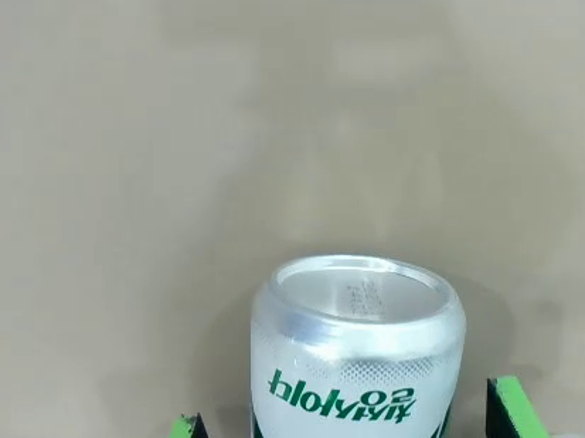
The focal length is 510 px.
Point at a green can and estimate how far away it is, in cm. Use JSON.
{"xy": [356, 386], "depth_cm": 10.2}
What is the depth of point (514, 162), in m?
0.149
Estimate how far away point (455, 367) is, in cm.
11.7
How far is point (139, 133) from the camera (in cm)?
13.4
